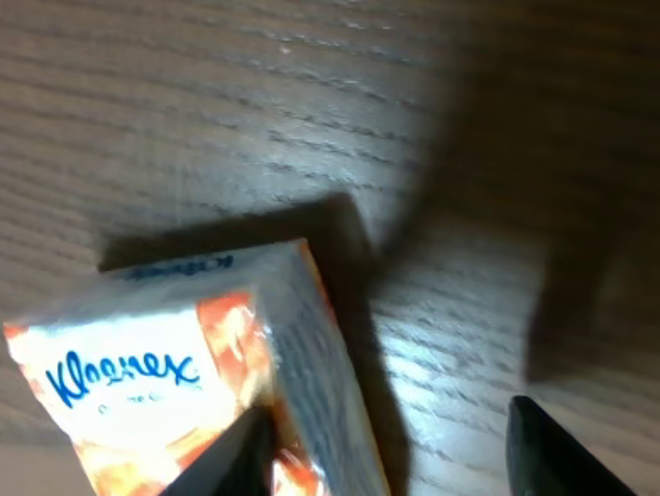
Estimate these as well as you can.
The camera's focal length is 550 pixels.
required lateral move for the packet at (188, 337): Left
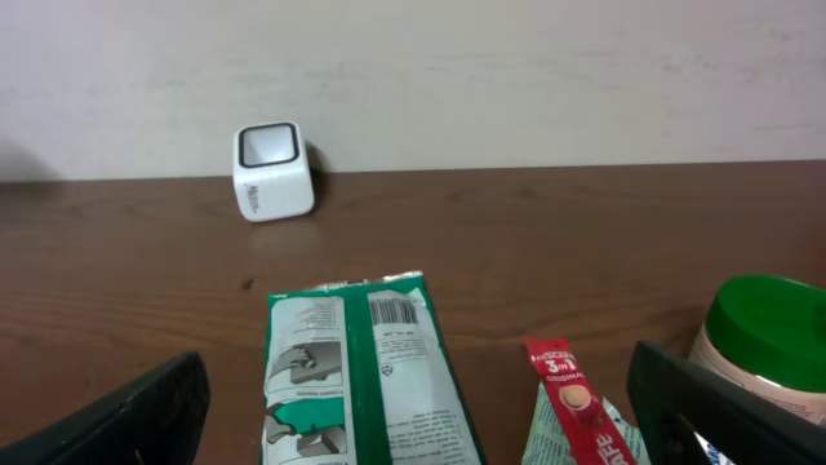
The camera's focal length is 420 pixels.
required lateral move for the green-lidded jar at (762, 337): Right
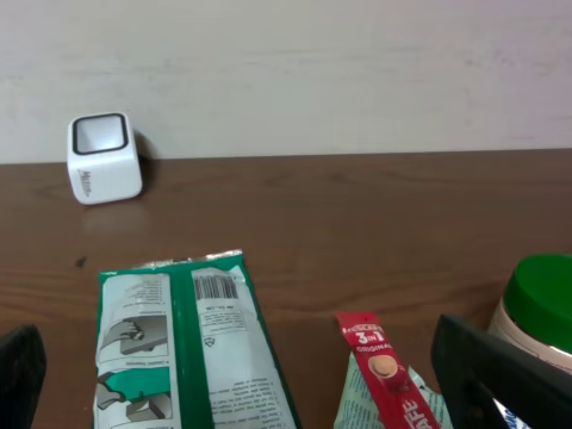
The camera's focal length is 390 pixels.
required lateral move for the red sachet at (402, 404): Right
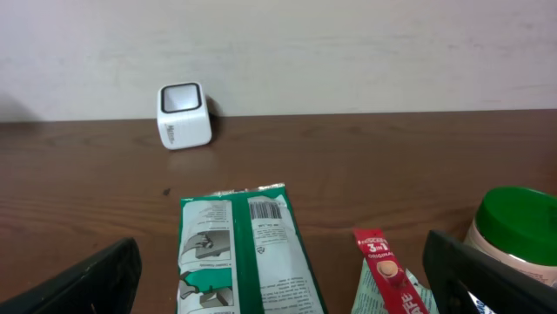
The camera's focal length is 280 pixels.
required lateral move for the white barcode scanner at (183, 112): Left
